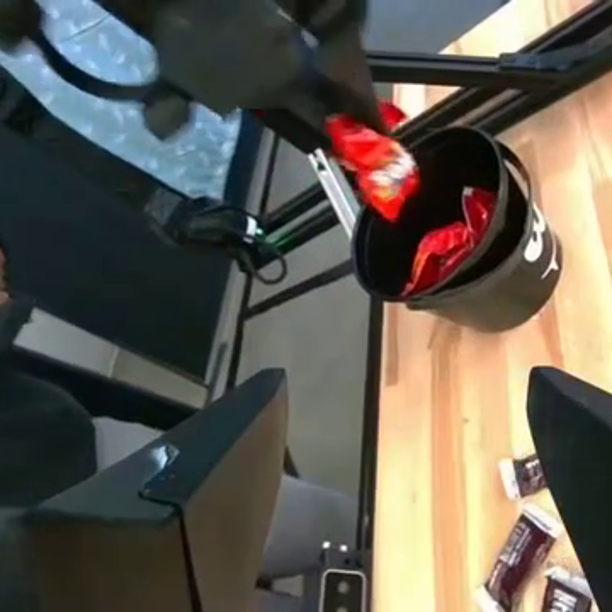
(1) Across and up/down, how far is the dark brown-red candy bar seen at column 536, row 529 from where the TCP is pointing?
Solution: right 10.1 cm, down 21.8 cm
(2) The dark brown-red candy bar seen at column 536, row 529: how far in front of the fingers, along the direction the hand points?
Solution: 19.8 cm
